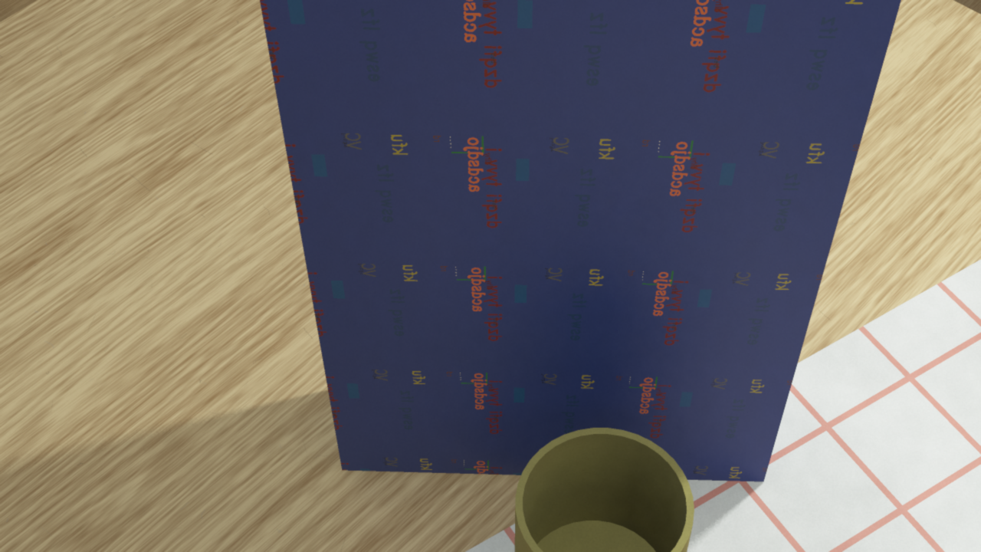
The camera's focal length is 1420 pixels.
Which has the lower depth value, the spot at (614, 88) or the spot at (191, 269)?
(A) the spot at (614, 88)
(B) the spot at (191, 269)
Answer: (A)
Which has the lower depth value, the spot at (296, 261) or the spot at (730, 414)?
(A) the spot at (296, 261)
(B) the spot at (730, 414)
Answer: (B)
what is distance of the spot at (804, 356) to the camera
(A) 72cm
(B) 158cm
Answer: (A)
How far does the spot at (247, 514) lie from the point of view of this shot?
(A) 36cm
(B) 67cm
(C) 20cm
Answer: (B)
